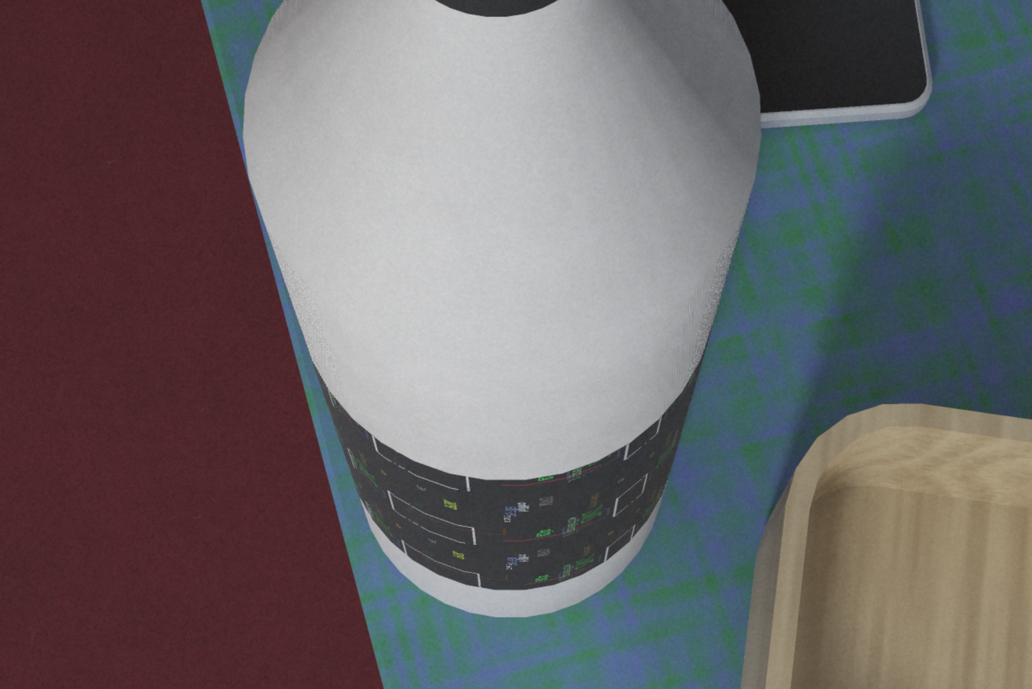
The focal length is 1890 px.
Question: Depth ordering question: the spot at (60, 615) in front of the spot at (900, 641) relative to the camera?
Answer: no

Question: distance from camera to the spot at (90, 231)? [metres]
Answer: 1.51 m

Question: distance from camera to the spot at (197, 449)? [metres]
Answer: 1.46 m

Question: Range to the spot at (52, 281)? [metres]
Answer: 1.50 m

